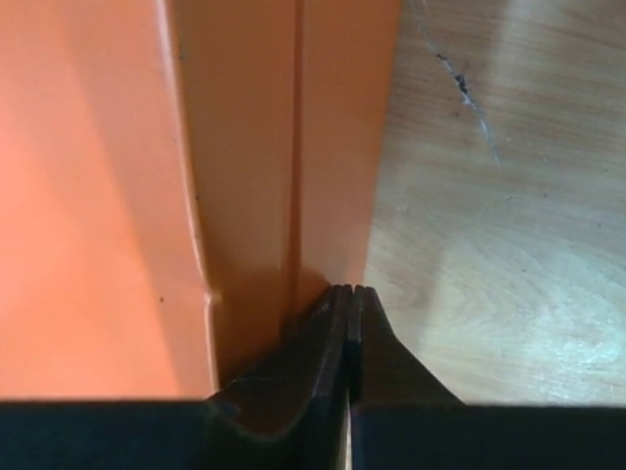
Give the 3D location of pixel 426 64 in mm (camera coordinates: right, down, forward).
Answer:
(26, -39, 132)

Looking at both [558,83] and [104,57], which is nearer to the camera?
[104,57]

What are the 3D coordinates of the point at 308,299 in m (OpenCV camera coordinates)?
(0.000, 0.013, 0.126)

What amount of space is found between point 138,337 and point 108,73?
0.167ft

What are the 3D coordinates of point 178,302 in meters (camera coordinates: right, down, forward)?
(-0.021, 0.011, 0.097)

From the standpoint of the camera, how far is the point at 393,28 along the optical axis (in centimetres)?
12.7

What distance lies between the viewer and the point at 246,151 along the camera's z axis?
0.088 m

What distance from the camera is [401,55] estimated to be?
0.133 metres

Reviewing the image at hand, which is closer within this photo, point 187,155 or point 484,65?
point 187,155

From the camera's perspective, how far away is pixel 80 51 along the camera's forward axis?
0.077 meters

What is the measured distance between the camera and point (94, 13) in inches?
2.84

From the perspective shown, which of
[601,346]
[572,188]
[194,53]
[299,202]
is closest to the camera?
[194,53]

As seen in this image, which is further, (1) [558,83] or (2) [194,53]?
(1) [558,83]

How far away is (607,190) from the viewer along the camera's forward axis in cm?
13.0

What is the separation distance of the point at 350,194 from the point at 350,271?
27 millimetres

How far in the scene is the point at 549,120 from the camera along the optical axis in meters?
0.127

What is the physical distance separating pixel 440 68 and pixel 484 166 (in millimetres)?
27

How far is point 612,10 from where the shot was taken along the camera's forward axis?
0.108 meters

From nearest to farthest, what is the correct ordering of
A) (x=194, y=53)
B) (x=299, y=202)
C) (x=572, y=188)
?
(x=194, y=53)
(x=299, y=202)
(x=572, y=188)

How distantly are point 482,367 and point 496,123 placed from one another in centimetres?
8.6

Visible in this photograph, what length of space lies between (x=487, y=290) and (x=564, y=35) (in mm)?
75

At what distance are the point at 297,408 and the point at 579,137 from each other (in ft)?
0.295

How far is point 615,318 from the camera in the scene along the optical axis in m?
0.151
